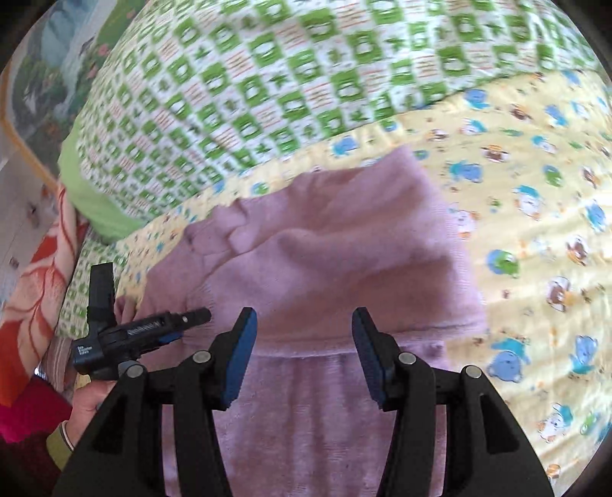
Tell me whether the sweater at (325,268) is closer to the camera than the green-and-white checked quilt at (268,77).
Yes.
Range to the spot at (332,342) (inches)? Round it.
Approximately 7 in.
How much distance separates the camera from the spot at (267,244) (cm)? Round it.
About 25 cm.
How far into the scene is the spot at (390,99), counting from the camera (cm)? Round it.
I'd say 25 cm.
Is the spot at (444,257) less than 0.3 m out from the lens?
Yes.
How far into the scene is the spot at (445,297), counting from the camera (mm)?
I'd estimate 133 mm.
